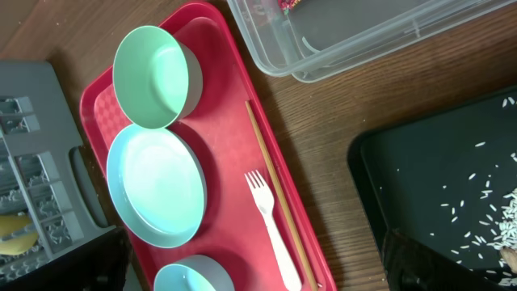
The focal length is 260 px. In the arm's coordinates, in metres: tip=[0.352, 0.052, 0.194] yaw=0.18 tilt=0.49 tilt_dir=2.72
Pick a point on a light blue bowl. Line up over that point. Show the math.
Light blue bowl: at (211, 278)
Where the gripper would land: (333, 150)
Gap right in the picture ~ -0.137 m
Gap up in the picture ~ -0.172 m
Picture right, in the arm's axes = (cos(yaw), sin(yaw)) = (cos(0.18), sin(0.18)) = (0.984, 0.179)
Picture up, in the arm's axes = (-sin(yaw), cos(yaw)) = (-0.179, 0.984)
Move = gap right * picture right + gap up * picture up = -0.137 * (0.984, 0.179) + (-0.172) * (-0.179, 0.984) = (-0.104, -0.194) m
Target = tip + move = (0.352, 0.052) + (-0.104, -0.194) = (0.248, -0.142) m
Distance to move = sqrt((-0.104)**2 + (-0.194)**2) = 0.220 m
Lined up to begin with (within 0.02 m)? 0.220 >= 0.02, so no
